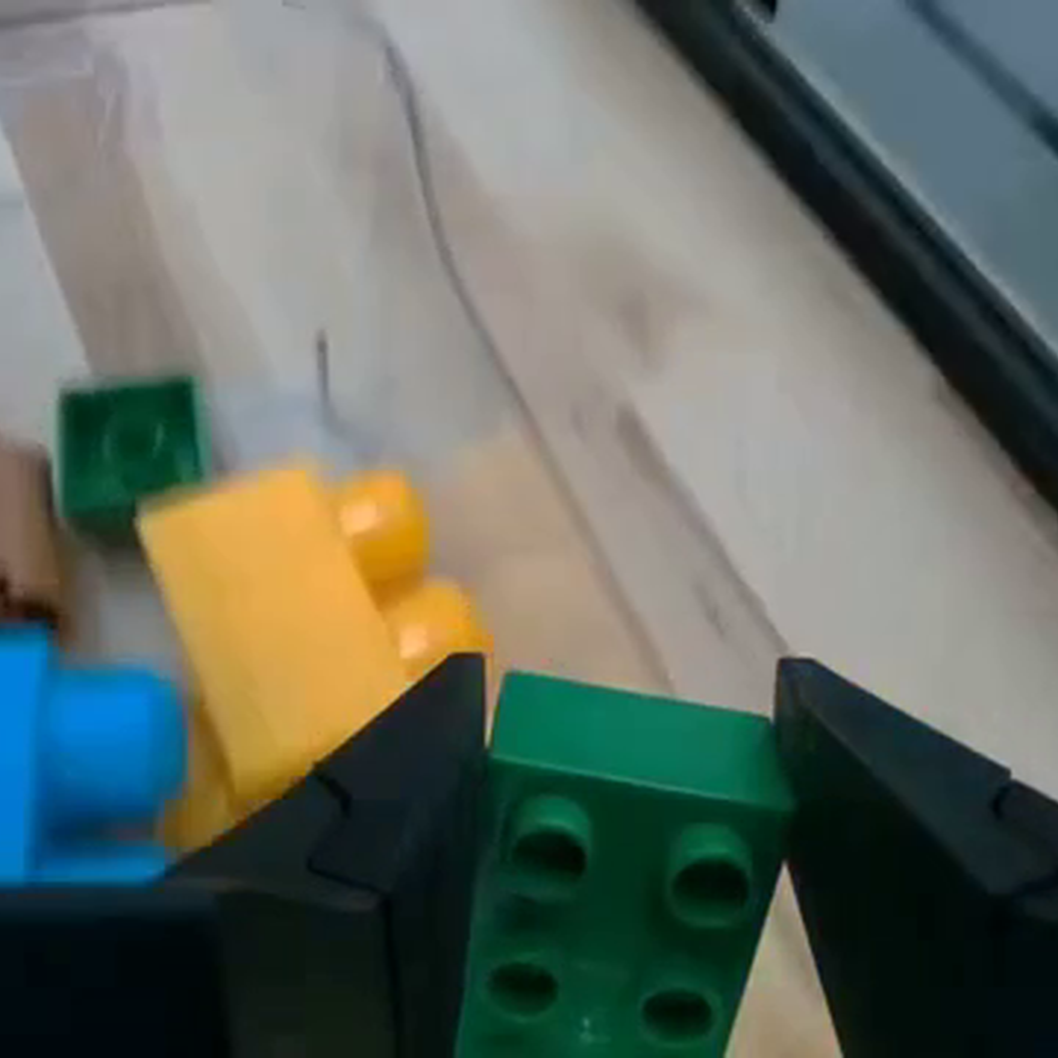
Prompt: How broad is the small green brick located at x=133, y=436? In centimeters, please. Leave out the unit.
Response: 3.3

